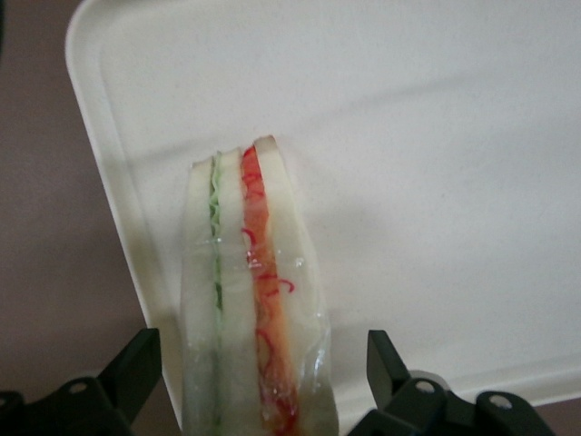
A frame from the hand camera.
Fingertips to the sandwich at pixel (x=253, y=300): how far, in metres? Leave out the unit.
0.032

